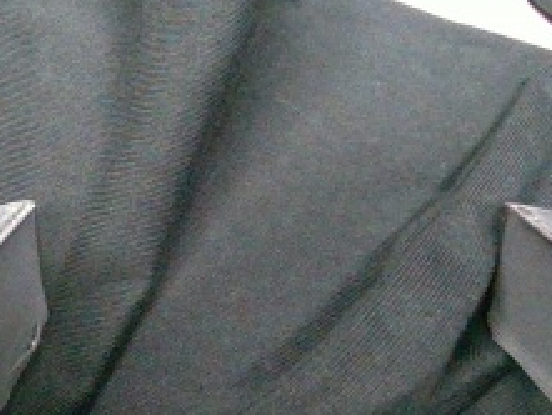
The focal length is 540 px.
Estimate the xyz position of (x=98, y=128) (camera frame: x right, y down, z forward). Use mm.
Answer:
(-33, -15, 98)

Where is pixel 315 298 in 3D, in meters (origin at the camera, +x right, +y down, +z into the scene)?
(0.007, 0.016, 0.098)

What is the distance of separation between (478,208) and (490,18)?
62 mm

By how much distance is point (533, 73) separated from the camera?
0.126 metres

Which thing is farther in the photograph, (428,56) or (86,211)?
(428,56)

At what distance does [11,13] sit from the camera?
108 mm

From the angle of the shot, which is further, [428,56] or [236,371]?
[428,56]

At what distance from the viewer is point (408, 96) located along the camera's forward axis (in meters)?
0.122

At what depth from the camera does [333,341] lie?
91 millimetres

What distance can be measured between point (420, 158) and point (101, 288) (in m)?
0.067

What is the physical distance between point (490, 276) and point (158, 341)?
0.058 m

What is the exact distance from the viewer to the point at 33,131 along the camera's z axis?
9.7 cm

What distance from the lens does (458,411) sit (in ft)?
0.306

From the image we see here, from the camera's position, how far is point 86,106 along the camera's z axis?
0.099 metres

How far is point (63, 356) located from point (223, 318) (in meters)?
0.028

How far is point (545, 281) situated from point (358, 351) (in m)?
0.030

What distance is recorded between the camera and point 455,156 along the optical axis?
113 millimetres

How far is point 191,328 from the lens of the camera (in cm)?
9.3

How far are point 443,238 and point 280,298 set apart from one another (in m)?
0.030

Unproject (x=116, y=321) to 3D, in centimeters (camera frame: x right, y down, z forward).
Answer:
(-2.7, 1.9, 9.0)
